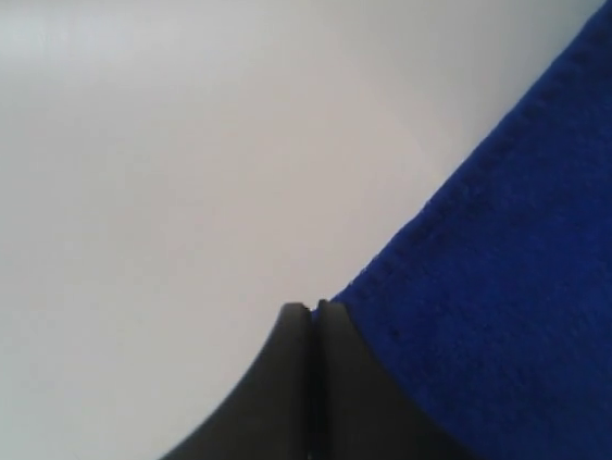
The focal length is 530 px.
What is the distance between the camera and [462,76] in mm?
149

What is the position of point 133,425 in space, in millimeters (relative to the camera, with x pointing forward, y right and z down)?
(332, -104, 117)

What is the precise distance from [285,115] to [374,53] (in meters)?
0.041

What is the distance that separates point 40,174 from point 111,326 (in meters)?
0.091

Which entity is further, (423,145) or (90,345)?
(90,345)

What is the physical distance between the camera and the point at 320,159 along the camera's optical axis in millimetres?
186

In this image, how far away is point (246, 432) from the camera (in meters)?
0.072

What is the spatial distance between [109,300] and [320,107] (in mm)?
181

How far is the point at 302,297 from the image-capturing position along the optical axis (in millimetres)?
214

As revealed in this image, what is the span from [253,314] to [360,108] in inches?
4.20

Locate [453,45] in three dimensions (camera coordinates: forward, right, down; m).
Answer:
(0.147, 0.041, -0.051)

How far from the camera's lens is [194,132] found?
21.3 centimetres

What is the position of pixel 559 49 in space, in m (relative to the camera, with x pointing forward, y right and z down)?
(0.134, 0.064, -0.045)

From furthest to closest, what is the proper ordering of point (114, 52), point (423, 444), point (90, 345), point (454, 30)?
point (90, 345) > point (114, 52) > point (454, 30) > point (423, 444)

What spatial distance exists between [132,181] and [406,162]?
0.137m

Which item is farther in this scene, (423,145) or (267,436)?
(423,145)

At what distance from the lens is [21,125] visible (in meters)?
0.279

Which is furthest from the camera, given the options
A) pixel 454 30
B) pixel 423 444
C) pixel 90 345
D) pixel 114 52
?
pixel 90 345

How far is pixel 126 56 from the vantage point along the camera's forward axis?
21.8 cm

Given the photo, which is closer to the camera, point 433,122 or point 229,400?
point 229,400

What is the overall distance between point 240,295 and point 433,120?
0.118 metres

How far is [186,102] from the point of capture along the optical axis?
0.688 ft

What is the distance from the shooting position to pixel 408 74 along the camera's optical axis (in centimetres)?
15.7
